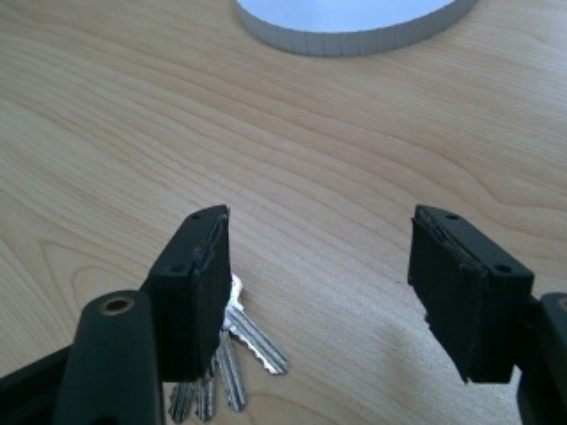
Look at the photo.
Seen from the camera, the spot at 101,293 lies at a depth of 17.0 cm.
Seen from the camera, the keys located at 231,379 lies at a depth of 13.9 cm.
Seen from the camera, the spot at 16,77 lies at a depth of 27.3 cm.
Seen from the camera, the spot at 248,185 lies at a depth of 18.6 cm.
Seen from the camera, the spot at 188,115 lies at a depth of 22.0 cm.
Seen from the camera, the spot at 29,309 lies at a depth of 17.2 cm.
